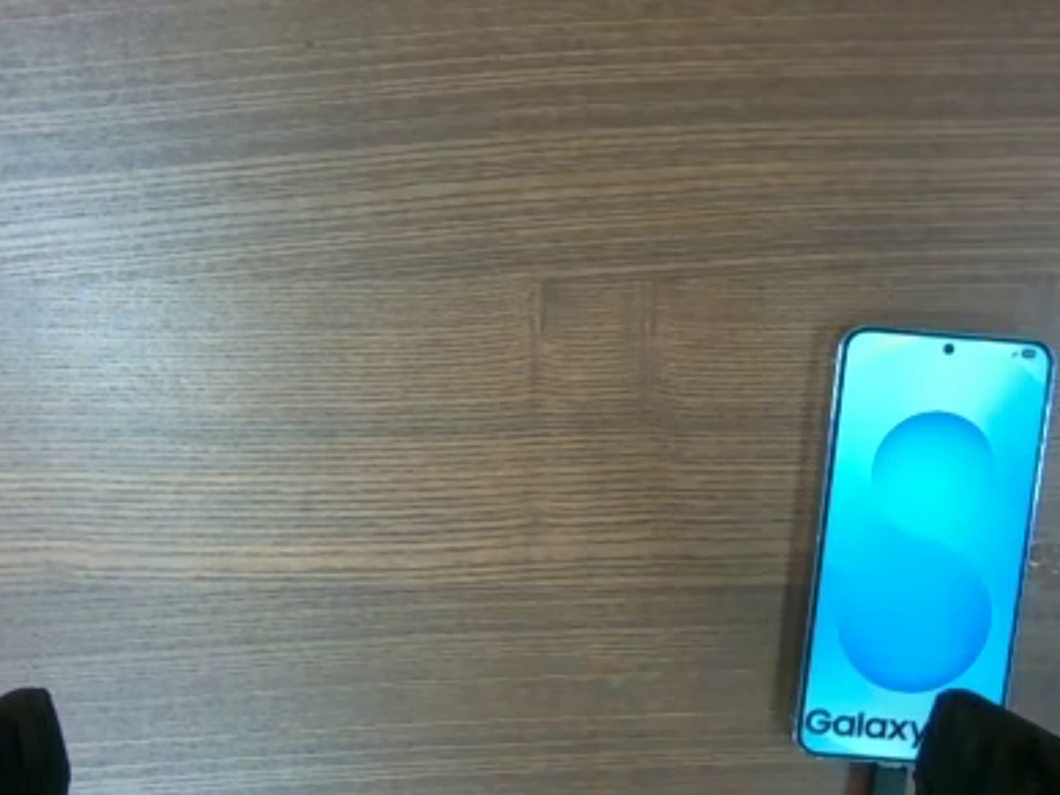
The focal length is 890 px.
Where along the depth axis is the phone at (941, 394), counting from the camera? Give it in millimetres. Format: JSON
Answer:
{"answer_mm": 286}
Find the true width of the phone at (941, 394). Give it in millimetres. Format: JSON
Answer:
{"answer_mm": 69}
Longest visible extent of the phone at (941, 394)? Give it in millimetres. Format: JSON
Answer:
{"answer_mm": 144}
